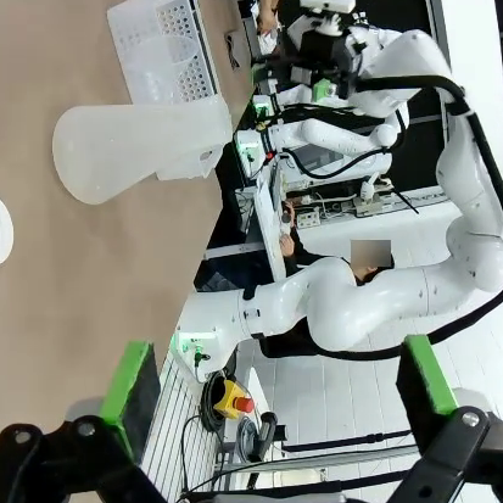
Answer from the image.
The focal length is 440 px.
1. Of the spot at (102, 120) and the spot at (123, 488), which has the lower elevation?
The spot at (102, 120) is lower.
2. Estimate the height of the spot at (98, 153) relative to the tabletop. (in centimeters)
It's 4.3 cm up.
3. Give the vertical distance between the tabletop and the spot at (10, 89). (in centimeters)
It's 0.0 cm up.
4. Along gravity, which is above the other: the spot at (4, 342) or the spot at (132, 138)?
The spot at (132, 138) is higher.
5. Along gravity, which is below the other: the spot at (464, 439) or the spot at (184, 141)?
It's the spot at (184, 141).
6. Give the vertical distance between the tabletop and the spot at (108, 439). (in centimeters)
It's 19.1 cm up.
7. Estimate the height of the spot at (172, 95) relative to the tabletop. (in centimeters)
It's 6.3 cm up.
